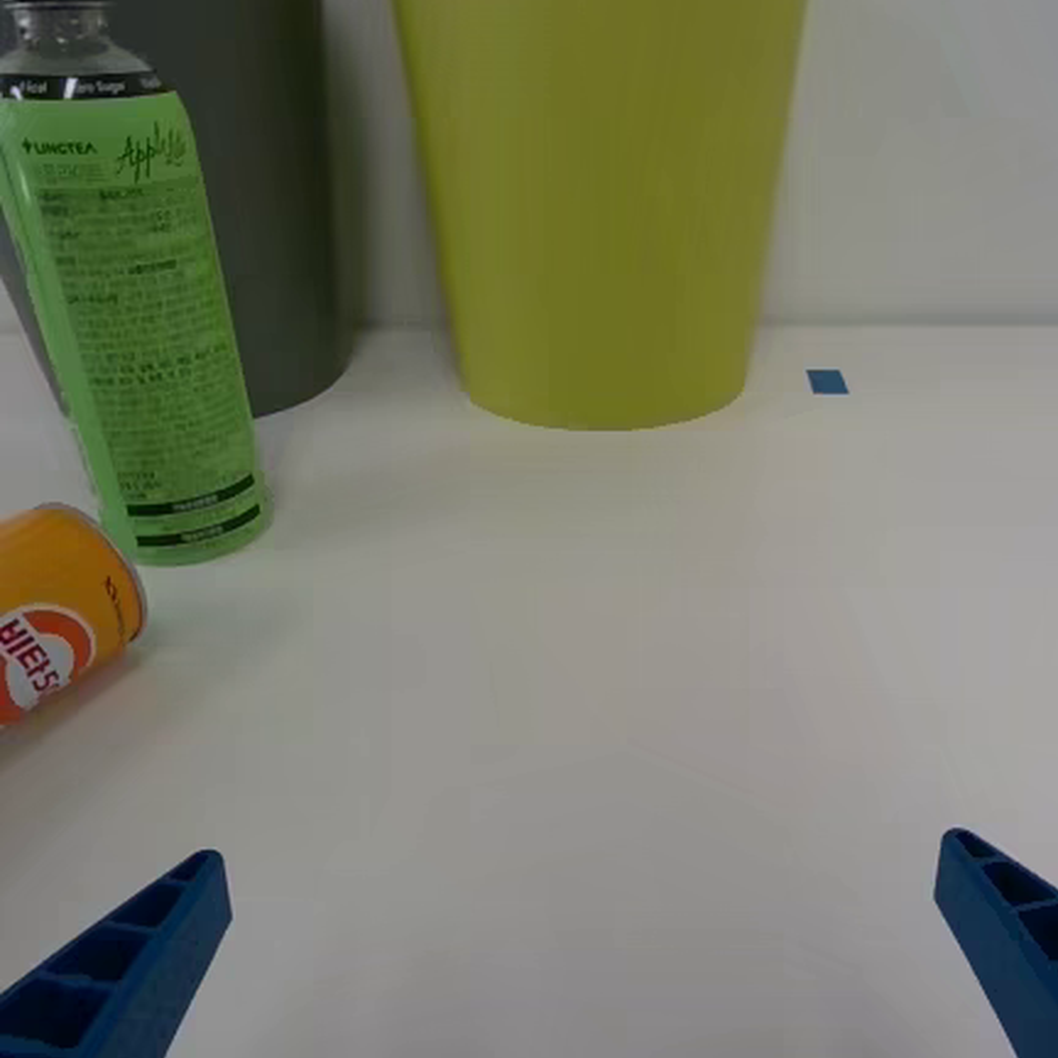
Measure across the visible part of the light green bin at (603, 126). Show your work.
Actual span ≈ 17.4 cm
Edges: (415, 139), (787, 139)
Span in pixels = 787 - 415 = 372 px
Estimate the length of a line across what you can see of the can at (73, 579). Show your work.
Actual span ≈ 5.4 cm
Edges: (73, 508), (73, 684)
Span in pixels = 684 - 508 = 176 px
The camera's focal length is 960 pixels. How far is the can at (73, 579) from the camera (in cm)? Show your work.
Depth = focal length · actual span / span in pixels = 960 · 5.4 / 176 = 29.5 cm
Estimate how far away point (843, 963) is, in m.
0.22
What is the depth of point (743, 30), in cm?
38.9
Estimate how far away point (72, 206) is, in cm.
29.3
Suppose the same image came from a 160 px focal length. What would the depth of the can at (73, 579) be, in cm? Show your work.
Depth = focal length · actual span / span in pixels = 160 · 5.4 / 176 = 4.9 cm
